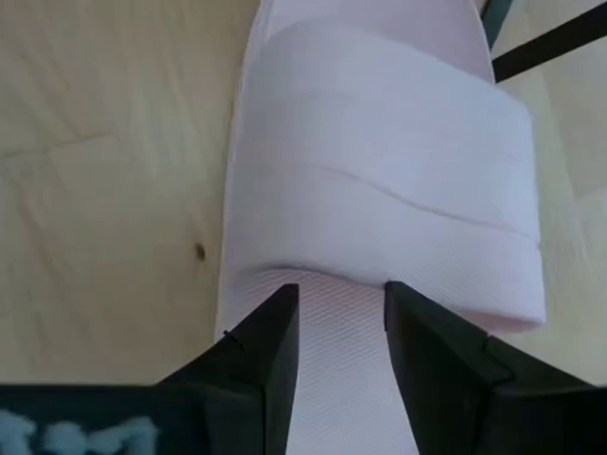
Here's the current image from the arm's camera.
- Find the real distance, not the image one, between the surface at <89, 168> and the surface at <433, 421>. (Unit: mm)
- 116 mm
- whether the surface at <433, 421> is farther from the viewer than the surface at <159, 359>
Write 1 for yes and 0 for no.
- 0
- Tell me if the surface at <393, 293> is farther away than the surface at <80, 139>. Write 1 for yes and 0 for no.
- 0
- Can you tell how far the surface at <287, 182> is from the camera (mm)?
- 114 mm
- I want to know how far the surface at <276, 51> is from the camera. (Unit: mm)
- 125 mm
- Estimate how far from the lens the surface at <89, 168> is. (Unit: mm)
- 125 mm
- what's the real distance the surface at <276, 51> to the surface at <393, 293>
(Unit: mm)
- 81 mm
